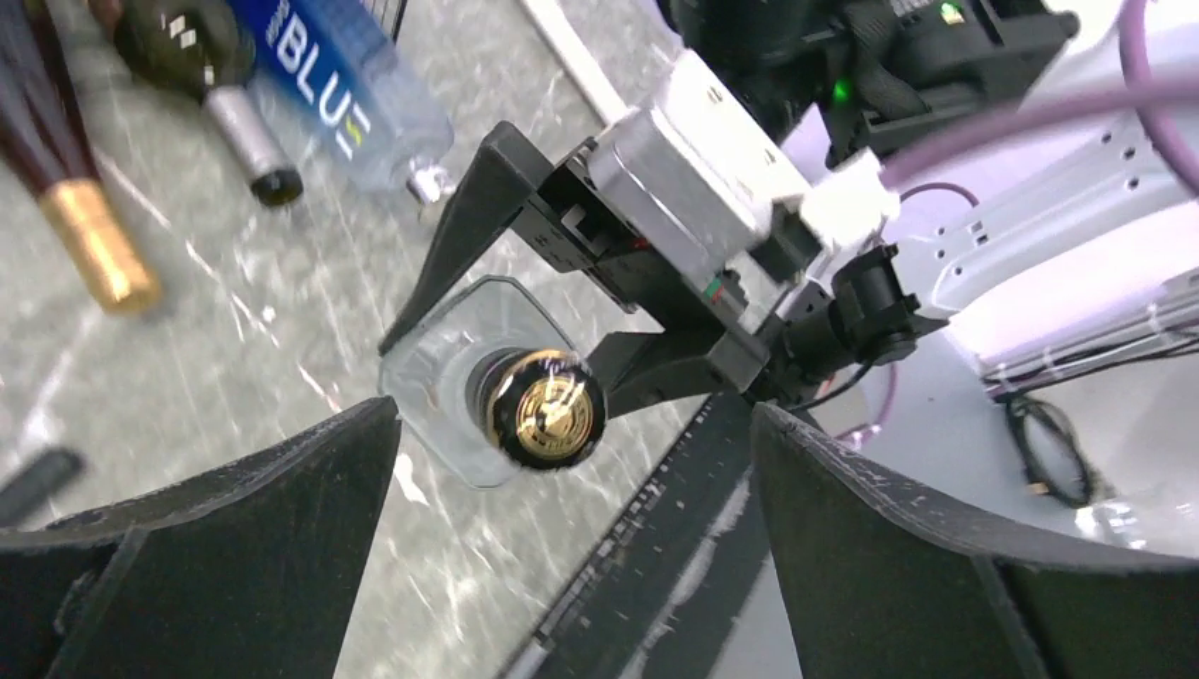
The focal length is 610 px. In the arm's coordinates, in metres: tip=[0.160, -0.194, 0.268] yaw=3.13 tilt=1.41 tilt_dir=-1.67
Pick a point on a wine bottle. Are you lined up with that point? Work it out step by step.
Wine bottle: at (43, 135)
Where the gripper would land if lowered vertically: (572, 414)
Offset right in the image: about -0.197 m
Offset up in the image: about 0.177 m
Image right, in the arm's axes = (cos(yaw), sin(yaw)) = (cos(3.13), sin(3.13)) = (-1.000, 0.012)
Image up, in the arm's axes = (-sin(yaw), cos(yaw)) = (-0.012, -1.000)
Move = offset right * image right + offset up * image up = -0.197 * (-1.000, 0.012) + 0.177 * (-0.012, -1.000) = (0.195, -0.179) m
New position = tip + move = (0.160, -0.194) + (0.195, -0.179) = (0.355, -0.373) m
Length of the move = sqrt(0.195^2 + (-0.179)^2) = 0.265 m
Lined up (within 0.02 m)? 0.265 >= 0.02, so no
